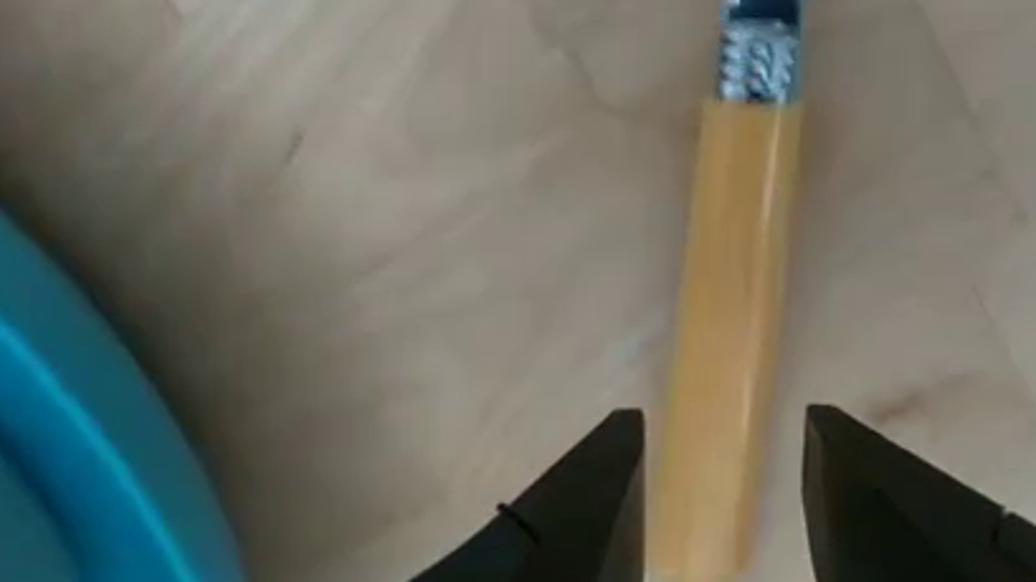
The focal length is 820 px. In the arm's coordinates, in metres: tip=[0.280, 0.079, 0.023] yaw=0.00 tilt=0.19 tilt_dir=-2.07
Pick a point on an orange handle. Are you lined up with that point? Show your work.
Orange handle: pixel (730, 304)
Where the gripper would land: (724, 336)
Offset right in the image ≈ 0.000 m
Offset up in the image ≈ 0.005 m
Image right, in the arm's axes = (cos(yaw), sin(yaw)) = (cos(0.00), sin(0.00)) = (1.000, 0.000)
Image up, in the arm's axes = (-sin(yaw), cos(yaw)) = (0.000, 1.000)
Move = offset right × image right + offset up × image up = 0.000 × (1.000, 0.000) + 0.005 × (0.000, 1.000) = (0.000, 0.005) m
Goal = tip + move = (0.280, 0.079) + (0.000, 0.005) = (0.280, 0.084) m
Length of the move = √(0.000² + 0.005²) = 0.005 m
Lined up (within 0.02 m)? 0.005 < 0.02, so yes
